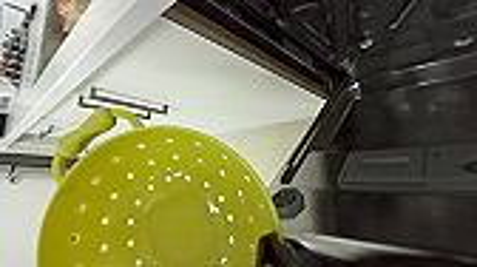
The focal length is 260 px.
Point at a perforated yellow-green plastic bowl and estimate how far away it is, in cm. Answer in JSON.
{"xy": [160, 203], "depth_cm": 18.3}
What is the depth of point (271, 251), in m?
0.105
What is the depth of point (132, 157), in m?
0.172
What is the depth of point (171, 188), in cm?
18.4
